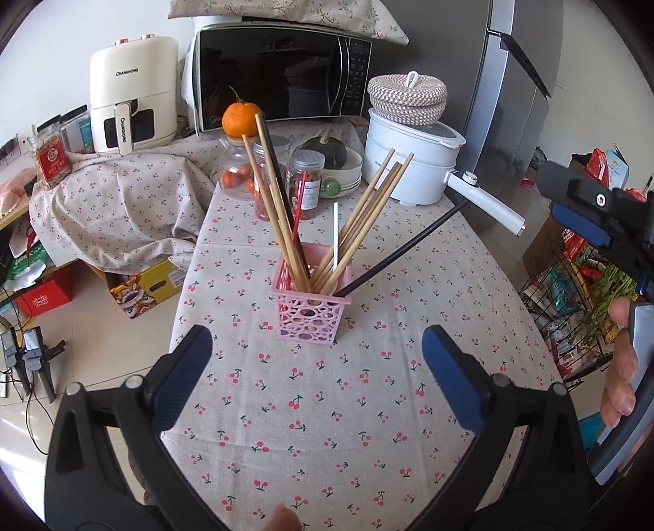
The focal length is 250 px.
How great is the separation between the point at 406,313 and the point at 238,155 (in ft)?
1.339

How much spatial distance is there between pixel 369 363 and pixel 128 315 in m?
0.676

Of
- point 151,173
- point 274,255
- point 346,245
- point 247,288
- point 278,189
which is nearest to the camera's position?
point 278,189

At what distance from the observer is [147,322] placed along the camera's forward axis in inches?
23.52

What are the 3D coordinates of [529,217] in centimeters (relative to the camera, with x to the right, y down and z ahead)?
(158.6, -29.5, 134.7)

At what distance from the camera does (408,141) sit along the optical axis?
43.7 centimetres

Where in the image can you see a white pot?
(411, 161)

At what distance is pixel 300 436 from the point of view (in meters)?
0.215

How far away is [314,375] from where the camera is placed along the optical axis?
27.0 centimetres

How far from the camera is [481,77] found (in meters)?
0.423

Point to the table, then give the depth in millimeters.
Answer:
(429, 253), 444 millimeters

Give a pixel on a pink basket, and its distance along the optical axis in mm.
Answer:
(310,315), 260 mm

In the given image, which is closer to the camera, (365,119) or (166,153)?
(166,153)

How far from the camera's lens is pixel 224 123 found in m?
0.404

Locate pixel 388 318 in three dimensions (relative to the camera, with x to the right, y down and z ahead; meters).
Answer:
(0.102, 0.086, 0.336)

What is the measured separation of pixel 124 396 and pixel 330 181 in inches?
17.27

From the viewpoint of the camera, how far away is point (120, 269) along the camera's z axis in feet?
1.710

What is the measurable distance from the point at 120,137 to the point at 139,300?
1.451 feet

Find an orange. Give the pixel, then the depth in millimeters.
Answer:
(241, 119), 395 millimeters

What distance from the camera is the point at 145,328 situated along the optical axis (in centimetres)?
58.4

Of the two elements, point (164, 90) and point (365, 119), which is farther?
point (365, 119)
